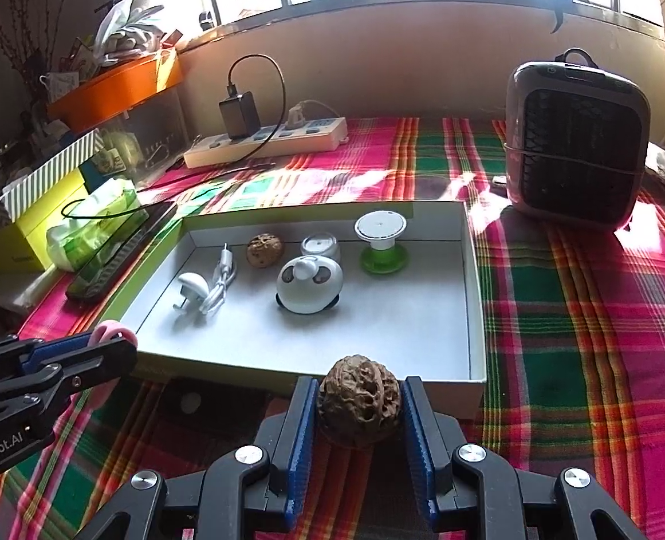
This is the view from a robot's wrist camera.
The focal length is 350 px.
Which of the plaid tablecloth near (615, 343) or the wrinkled brown walnut near (360, 401) is the shorter distance from the camera?
=> the wrinkled brown walnut
Quick one: depth of pixel (425, 158) in mm? Roughly is fine.
=> 382 mm
Is pixel (500, 385) or is pixel (145, 118) the farther one from the camera?
=> pixel (145, 118)
What depth does the camera see pixel (573, 242) at in mm? Roughly is fine.
=> 231 mm
Now find how far pixel (425, 158) is from the wrinkled brown walnut near (360, 401). I need it in mm. Roughly is fine.
=> 343 mm
So how far away from us is pixel (456, 451) in this picture in mm? Roughly is fine.
=> 74 mm
Pixel (367, 468) or pixel (246, 492), which one's closer?
=> pixel (246, 492)
Compute the norm of the vector from pixel (573, 242) to the plaid tablecloth near (615, 343). I need it in mm. Roughly is fine.
=> 100 mm
